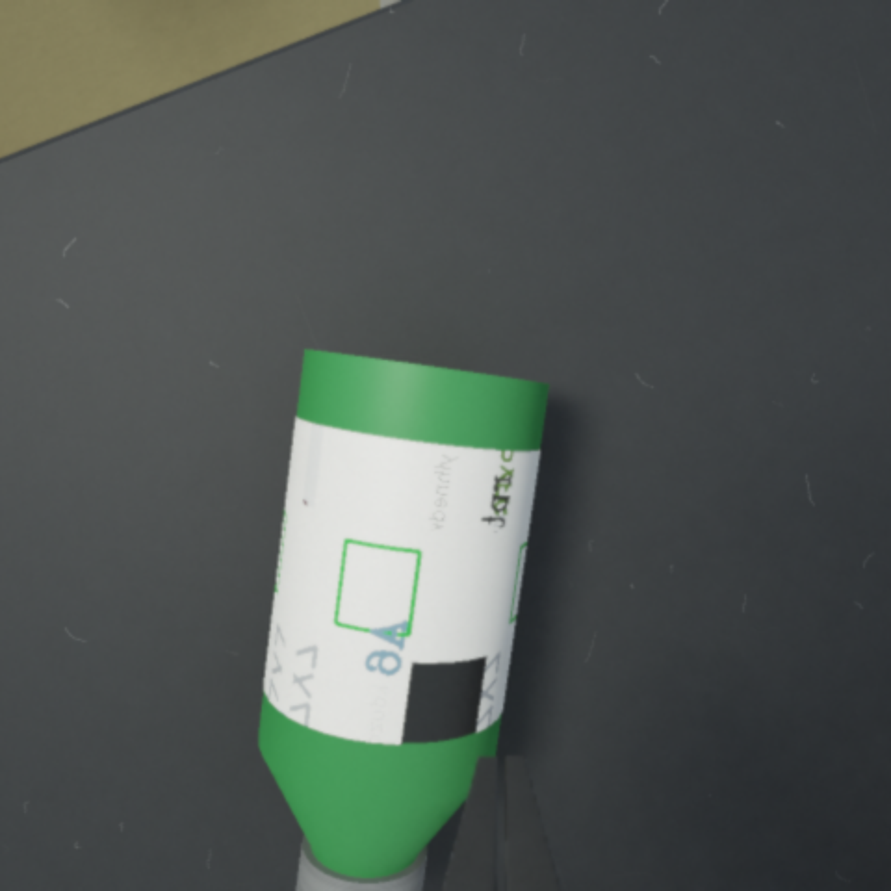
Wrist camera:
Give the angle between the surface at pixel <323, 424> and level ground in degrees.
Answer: 48
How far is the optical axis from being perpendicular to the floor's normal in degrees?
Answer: 83
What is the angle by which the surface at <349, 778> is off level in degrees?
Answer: 12
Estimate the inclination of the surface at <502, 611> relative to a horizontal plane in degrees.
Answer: 54
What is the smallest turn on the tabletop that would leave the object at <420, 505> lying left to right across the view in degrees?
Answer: 82
